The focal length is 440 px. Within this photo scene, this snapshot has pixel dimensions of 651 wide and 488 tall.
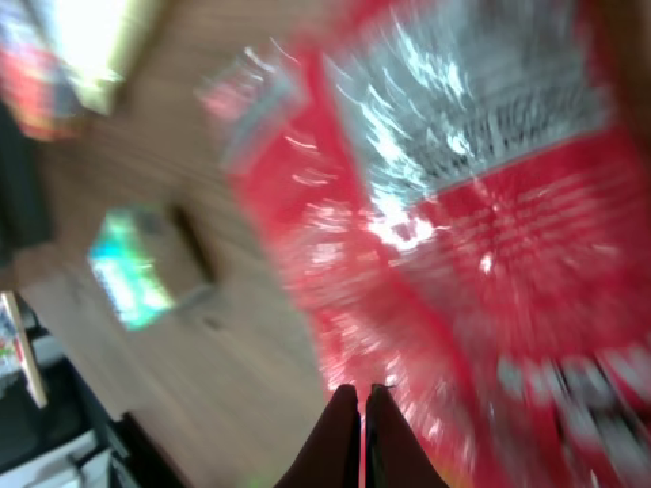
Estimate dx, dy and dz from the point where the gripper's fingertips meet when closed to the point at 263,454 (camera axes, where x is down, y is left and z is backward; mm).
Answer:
(82, 41, -152)

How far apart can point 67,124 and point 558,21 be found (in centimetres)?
29.6

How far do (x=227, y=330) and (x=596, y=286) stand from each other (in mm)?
183

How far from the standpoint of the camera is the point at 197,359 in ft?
0.898

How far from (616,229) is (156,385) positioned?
0.347 m

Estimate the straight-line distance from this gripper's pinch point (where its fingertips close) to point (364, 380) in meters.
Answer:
0.046

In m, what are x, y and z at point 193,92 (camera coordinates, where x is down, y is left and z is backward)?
(-0.064, 0.055, -0.190)

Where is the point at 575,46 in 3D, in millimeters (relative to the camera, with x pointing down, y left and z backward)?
(-39, -50, -83)

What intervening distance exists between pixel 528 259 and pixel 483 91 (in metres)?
0.039

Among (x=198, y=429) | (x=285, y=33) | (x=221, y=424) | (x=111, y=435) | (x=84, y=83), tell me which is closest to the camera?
(x=285, y=33)

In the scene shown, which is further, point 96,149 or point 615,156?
point 96,149

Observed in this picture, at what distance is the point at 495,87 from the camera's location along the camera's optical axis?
0.091 metres

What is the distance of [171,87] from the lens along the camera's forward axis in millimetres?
202

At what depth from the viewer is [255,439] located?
247 mm

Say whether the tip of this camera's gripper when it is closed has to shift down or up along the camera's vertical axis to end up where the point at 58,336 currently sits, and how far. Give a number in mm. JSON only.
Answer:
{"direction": "down", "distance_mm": 86}

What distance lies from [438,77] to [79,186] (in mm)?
318

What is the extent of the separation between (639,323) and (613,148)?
0.118 ft

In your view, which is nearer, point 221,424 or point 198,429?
point 221,424

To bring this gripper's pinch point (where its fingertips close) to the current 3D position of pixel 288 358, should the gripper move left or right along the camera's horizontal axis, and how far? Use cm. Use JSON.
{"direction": "left", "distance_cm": 2.4}

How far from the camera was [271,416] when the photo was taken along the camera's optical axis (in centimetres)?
22.5

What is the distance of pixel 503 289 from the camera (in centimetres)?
10.0

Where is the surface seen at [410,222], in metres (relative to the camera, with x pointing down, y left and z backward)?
(-0.006, -0.023, -0.115)

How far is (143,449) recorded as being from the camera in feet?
1.348

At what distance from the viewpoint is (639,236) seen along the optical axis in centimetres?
8.5

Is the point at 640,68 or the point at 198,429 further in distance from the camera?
the point at 198,429

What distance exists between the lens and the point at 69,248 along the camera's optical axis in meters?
0.419

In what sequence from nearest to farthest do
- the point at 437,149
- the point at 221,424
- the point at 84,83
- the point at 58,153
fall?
the point at 437,149
the point at 84,83
the point at 221,424
the point at 58,153
